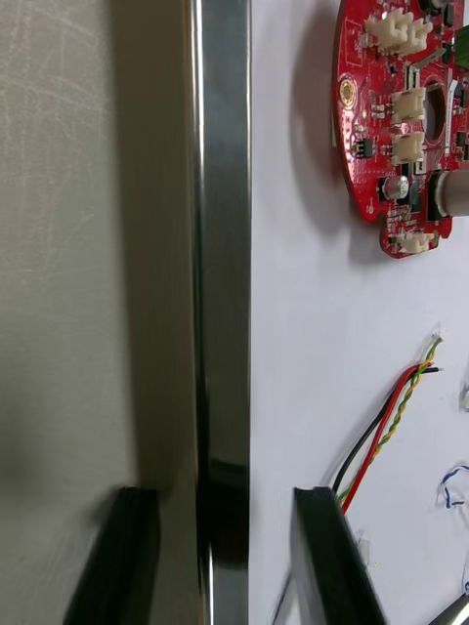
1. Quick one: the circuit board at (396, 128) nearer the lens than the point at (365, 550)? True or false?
True.
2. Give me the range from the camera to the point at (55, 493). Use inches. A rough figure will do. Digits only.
4
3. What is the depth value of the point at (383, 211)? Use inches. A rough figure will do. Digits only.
5
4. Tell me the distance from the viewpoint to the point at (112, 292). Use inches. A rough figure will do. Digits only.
4
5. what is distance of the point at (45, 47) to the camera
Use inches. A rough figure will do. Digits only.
3
